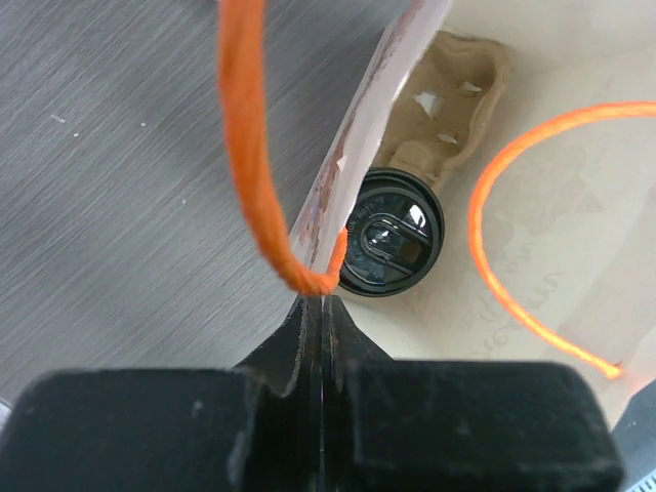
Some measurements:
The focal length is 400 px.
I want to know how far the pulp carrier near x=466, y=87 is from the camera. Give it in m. 0.315
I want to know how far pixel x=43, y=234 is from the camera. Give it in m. 0.354
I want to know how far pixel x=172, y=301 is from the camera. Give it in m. 0.389
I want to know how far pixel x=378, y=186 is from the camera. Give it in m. 0.244
